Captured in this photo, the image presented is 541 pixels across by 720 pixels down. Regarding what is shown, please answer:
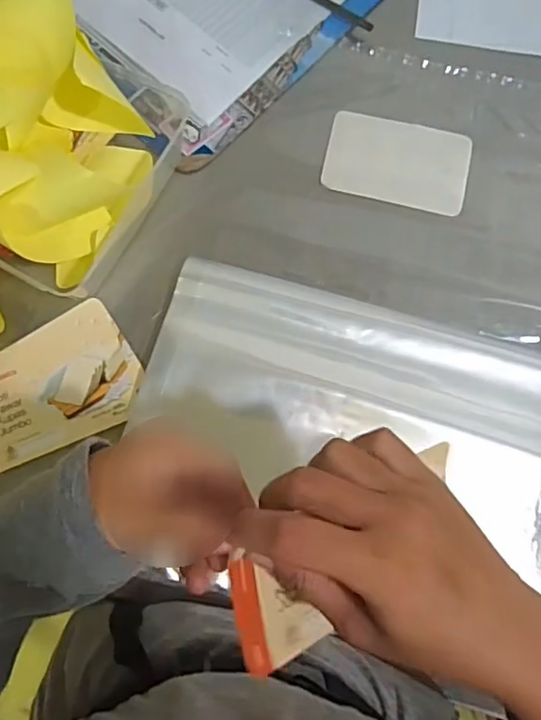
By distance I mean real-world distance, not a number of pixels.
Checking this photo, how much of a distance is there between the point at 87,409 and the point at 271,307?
0.173 metres

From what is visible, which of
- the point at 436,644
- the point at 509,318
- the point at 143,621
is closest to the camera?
the point at 436,644

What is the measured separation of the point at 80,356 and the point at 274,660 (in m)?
0.293

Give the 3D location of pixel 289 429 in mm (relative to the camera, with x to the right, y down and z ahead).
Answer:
(14, 53, 477)

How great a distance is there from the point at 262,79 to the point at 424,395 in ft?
1.080

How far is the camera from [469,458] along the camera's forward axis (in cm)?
47.9

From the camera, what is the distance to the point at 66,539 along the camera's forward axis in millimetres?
265

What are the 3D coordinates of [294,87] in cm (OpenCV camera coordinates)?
(2.3, -26.1, 56.0)

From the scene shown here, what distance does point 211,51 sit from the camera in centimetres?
55.1

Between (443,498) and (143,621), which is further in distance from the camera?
(143,621)

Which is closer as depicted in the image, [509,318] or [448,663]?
[448,663]

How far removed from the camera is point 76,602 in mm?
303

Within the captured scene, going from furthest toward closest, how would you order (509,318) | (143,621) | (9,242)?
(509,318) > (9,242) > (143,621)

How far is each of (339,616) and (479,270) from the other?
1.237 ft

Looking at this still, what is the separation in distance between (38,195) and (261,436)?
0.257 m

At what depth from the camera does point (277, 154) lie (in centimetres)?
54.7

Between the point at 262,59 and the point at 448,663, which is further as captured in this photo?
the point at 262,59

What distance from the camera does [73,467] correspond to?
27.8 cm

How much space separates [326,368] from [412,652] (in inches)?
10.53

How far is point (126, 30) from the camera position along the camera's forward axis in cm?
53.9

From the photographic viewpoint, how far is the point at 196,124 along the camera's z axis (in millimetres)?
541

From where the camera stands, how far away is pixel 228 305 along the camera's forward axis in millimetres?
494

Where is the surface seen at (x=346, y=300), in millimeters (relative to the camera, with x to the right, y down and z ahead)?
(64, -52, 513)
